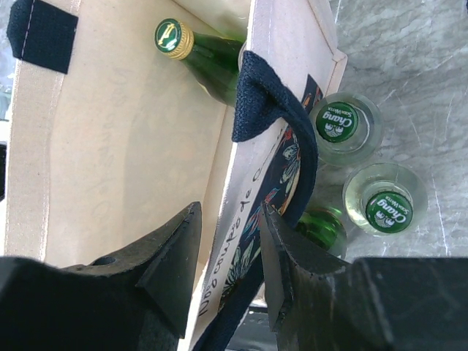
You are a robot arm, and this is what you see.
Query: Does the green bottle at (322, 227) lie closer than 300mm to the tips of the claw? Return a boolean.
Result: True
